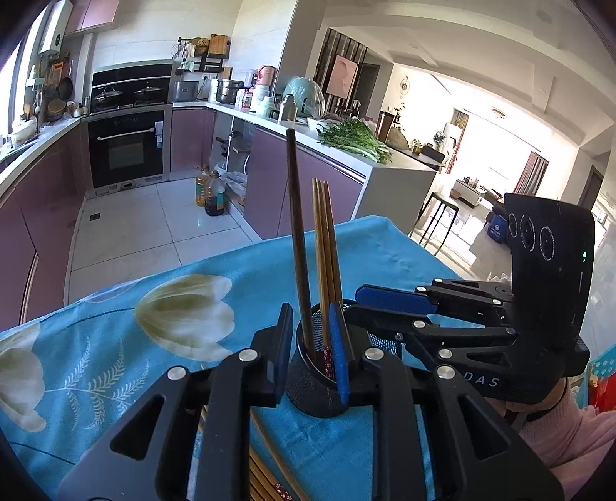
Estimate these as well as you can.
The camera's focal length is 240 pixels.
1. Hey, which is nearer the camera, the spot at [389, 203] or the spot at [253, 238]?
The spot at [389, 203].
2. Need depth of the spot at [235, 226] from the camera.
~167.8 cm.
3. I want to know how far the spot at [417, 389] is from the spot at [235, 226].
~173.1 cm.
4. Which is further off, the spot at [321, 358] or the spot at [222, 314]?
The spot at [222, 314].
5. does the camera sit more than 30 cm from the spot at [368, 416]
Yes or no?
No.
